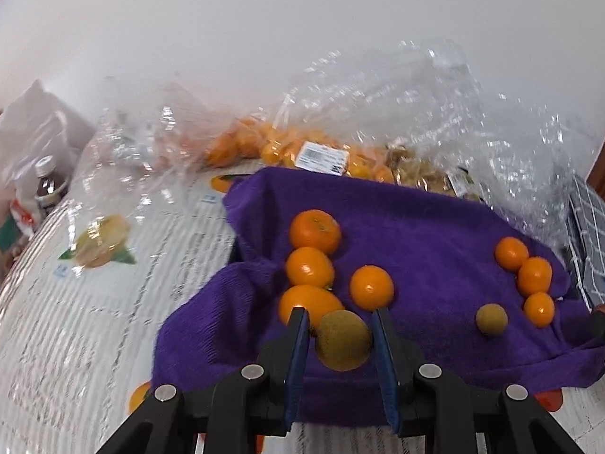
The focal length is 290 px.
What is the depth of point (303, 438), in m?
0.14
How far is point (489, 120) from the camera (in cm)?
31.4
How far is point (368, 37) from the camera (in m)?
0.34
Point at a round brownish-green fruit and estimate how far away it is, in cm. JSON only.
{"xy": [343, 341], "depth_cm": 11.0}
